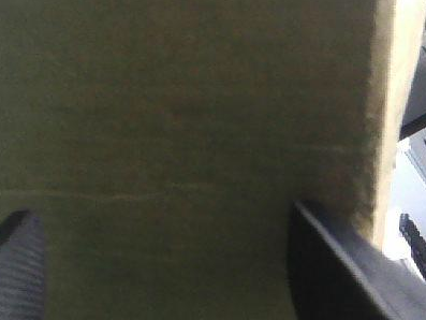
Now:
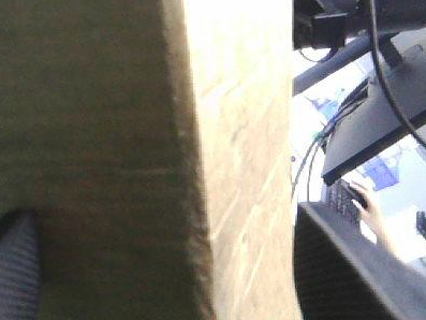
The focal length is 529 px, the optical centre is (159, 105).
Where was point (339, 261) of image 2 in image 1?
on the gripper
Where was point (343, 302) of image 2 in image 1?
on the gripper
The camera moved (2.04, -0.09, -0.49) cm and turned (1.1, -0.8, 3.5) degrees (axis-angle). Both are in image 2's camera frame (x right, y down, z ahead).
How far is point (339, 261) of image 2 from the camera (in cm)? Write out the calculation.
In image 1: it moves with the camera, so can't triangulate
Depth ≈ 9.2 cm
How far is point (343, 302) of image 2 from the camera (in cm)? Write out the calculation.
In image 1: it moves with the camera, so can't triangulate
Depth ≈ 9.2 cm
